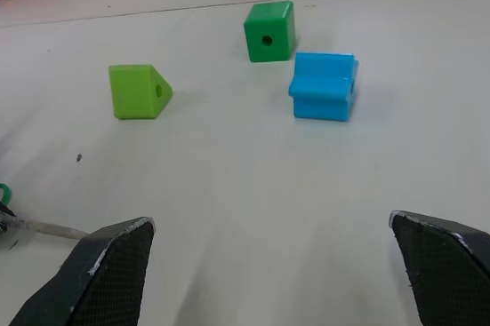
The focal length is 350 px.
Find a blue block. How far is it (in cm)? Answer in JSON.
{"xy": [323, 85], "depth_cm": 17.3}
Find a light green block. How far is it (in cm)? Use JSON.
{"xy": [137, 91], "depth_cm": 21.7}
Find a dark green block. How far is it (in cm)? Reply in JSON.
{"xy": [270, 31], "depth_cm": 22.8}
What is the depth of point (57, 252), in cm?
15.6
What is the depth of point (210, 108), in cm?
21.6
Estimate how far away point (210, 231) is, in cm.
14.6
